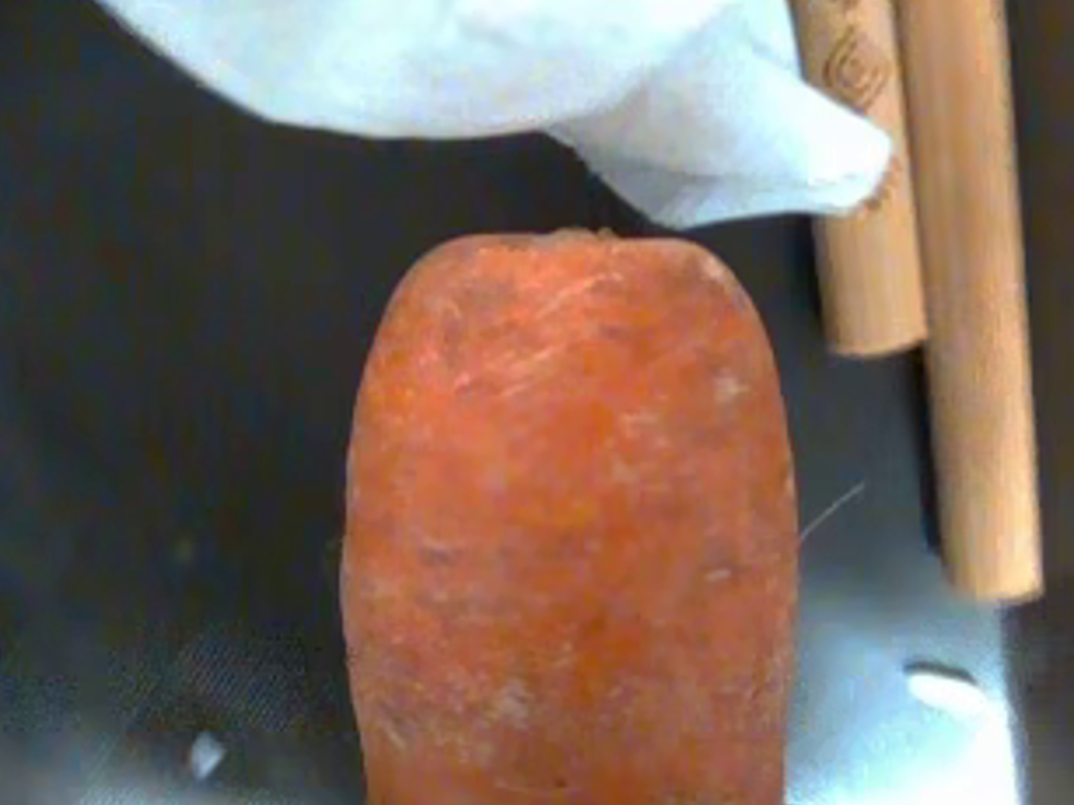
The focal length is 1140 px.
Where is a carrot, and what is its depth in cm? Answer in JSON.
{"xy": [571, 463], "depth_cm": 6.2}
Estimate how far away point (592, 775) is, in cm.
6.5
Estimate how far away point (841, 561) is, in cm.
9.6
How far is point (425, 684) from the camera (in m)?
0.066
